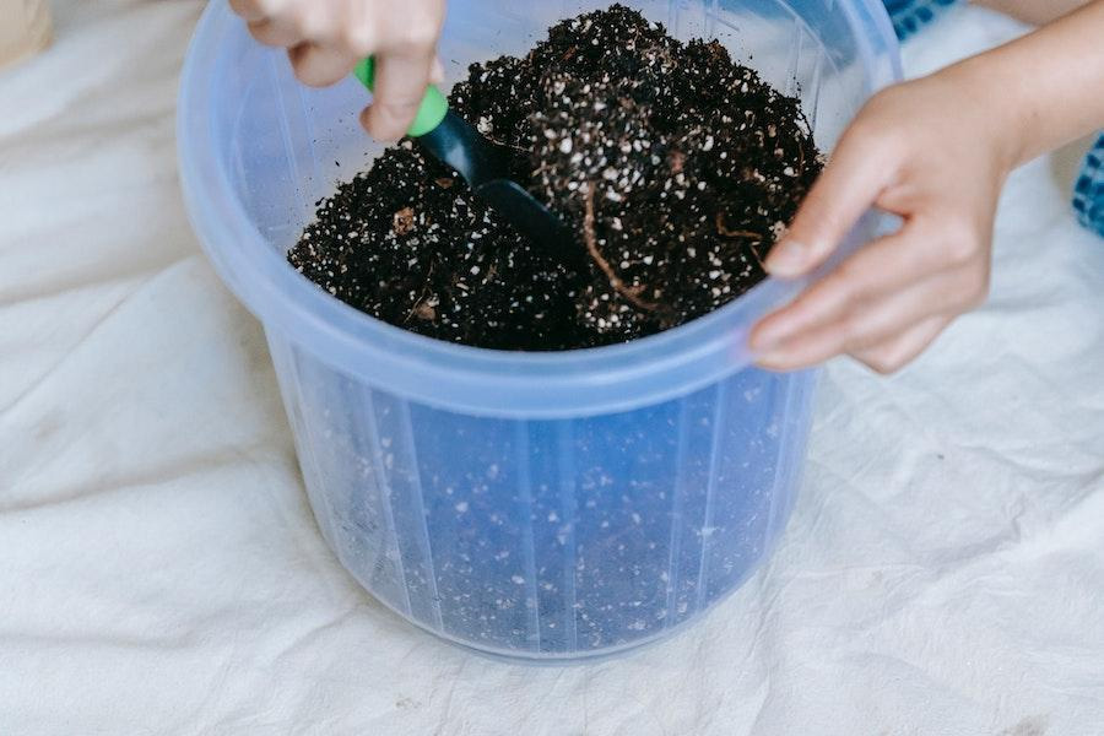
Q1. what is distance of the small twig in soil at 605,264 to the camera
Give it in mm.
A1. 861 mm.

Q2. distance from camera to the black plastic trowel in mm?
A2. 904 mm.

Q3. closer one? the spot at 95,198 / the green trowel handle
A3. The green trowel handle.

Q4. Distance of the spot at 654,494 from the lens in mm?
A4. 863 mm.

Q5. I'd like the distance from the camera to the spot at 57,185. Give it in mm.
A5. 1147 mm.

Q6. please estimate depth for the spot at 450,556
Give it in mm.
A6. 890 mm.

